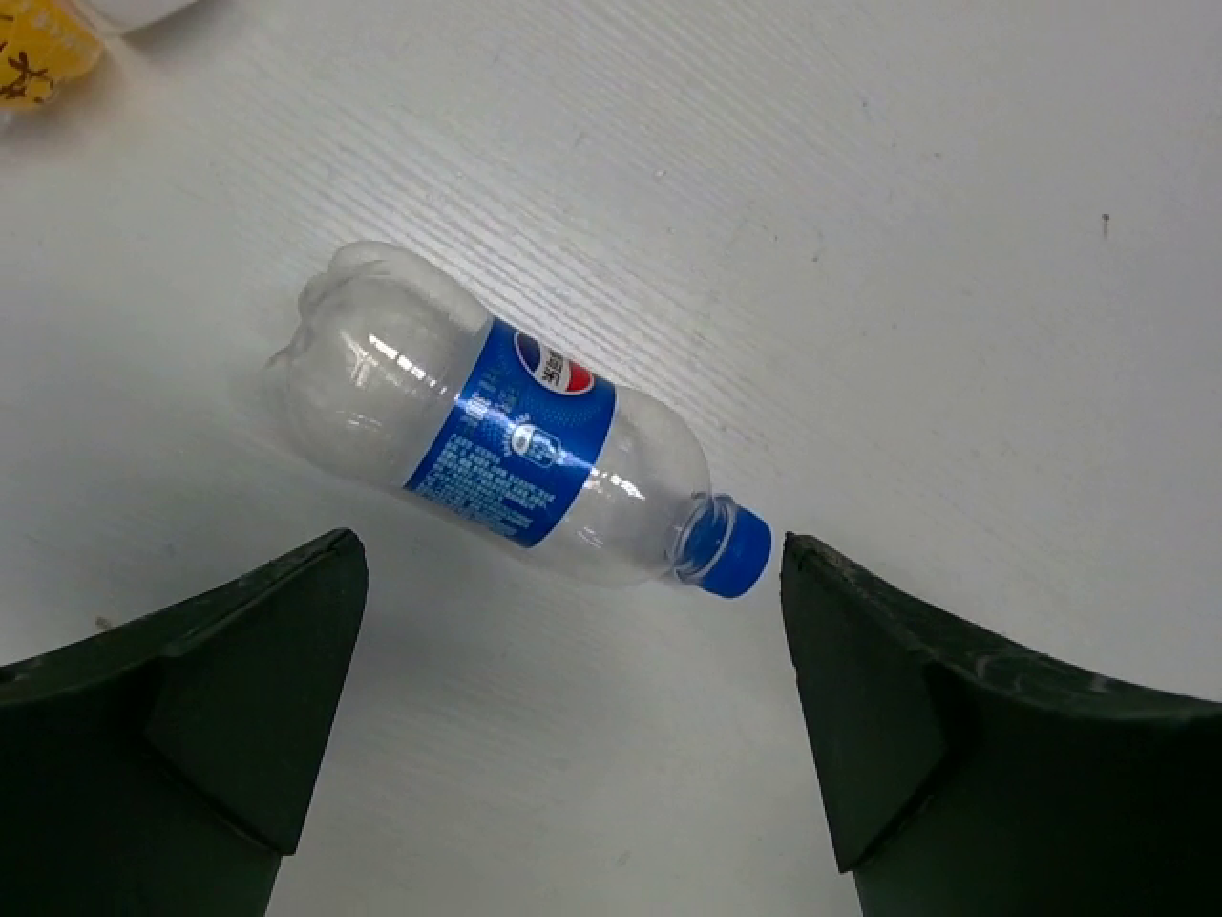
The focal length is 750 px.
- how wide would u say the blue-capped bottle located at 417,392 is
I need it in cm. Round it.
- 5 centimetres
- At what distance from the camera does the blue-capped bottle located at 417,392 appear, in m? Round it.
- 0.20 metres
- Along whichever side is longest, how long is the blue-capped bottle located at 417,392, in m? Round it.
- 0.16 metres
